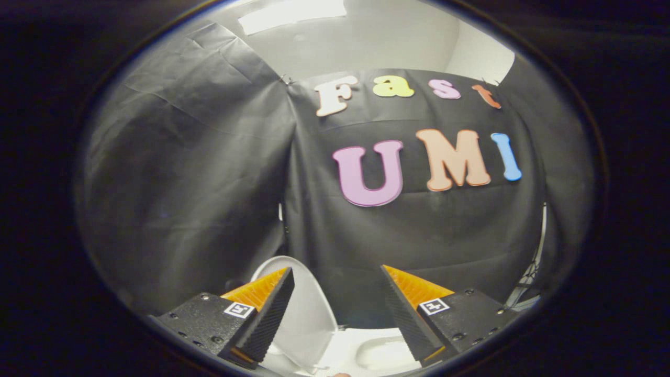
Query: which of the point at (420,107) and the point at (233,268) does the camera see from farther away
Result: The point at (420,107).
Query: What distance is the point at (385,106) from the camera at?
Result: About 0.812 metres.
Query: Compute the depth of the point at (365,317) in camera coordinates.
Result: About 0.568 metres.
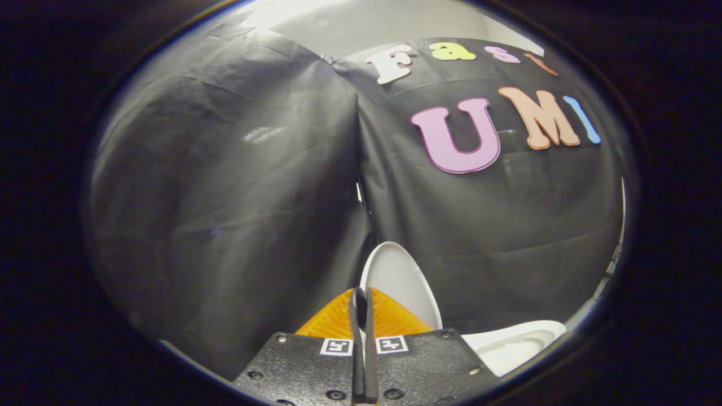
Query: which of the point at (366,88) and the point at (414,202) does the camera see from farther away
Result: The point at (366,88).
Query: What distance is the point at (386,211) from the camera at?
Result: About 0.594 metres.
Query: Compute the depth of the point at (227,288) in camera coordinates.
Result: About 0.228 metres.
